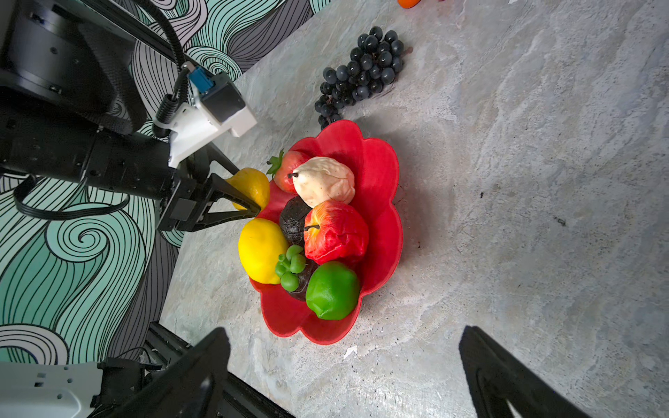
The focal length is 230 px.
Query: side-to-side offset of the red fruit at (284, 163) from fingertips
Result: 8.0 cm left
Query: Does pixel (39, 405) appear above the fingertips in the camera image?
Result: no
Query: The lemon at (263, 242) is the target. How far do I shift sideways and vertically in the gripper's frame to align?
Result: 10.1 cm left; 8.5 cm down
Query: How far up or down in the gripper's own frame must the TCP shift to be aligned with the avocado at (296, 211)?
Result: 5.4 cm down
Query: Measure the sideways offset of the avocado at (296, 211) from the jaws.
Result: 6.0 cm left
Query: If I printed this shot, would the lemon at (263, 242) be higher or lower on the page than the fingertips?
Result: higher
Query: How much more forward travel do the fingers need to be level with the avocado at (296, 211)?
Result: ~20.9 cm
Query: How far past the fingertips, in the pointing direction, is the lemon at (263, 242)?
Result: ~18.7 cm
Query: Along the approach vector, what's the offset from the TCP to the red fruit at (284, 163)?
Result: ~25.3 cm
